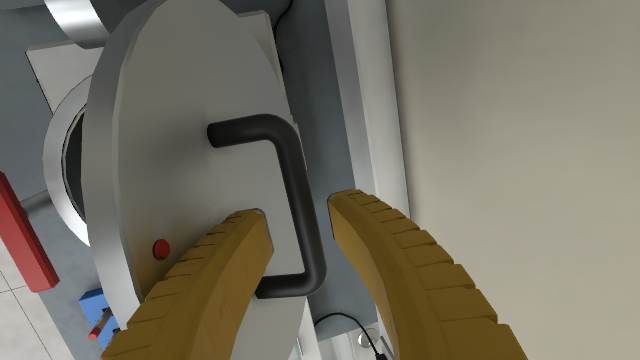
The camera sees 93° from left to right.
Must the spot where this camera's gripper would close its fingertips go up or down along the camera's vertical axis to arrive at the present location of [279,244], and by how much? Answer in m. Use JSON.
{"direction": "down", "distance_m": 0.026}

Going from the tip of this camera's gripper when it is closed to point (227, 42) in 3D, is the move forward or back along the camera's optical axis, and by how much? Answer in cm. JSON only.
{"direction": "forward", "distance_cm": 3.3}

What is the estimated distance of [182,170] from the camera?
0.135m

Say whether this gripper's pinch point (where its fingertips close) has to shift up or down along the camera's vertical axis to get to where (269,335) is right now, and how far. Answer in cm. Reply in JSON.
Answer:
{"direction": "down", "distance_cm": 7.8}

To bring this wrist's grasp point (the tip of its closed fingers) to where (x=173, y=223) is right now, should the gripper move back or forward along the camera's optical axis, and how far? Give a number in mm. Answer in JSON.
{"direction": "back", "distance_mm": 42}

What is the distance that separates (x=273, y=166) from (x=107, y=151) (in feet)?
0.507

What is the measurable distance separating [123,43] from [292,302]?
213mm

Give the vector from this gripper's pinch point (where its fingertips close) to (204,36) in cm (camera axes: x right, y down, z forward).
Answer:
(-5.4, -10.6, 0.4)

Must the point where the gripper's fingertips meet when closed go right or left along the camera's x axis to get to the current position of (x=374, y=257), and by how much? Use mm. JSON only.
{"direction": "right", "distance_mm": 29}

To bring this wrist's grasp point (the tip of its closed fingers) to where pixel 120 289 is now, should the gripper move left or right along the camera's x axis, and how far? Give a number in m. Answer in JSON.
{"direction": "left", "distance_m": 0.058}

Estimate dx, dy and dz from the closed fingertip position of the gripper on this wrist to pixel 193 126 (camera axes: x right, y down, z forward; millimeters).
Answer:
(-51, -51, -18)

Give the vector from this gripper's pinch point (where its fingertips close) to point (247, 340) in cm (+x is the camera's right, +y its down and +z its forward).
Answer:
(-3.0, 6.5, 0.4)

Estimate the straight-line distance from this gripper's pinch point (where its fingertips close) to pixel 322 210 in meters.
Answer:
0.564

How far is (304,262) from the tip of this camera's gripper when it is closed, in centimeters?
2.6

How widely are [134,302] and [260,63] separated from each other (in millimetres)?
208

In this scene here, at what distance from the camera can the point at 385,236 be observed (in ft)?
0.357

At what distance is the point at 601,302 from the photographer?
0.774ft

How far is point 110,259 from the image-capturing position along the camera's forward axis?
0.102 metres

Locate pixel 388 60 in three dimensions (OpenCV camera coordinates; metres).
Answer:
(0.102, -0.179, 0.452)

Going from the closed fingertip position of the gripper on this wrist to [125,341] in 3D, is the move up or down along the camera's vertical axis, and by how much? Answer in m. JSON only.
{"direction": "down", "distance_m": 0.018}
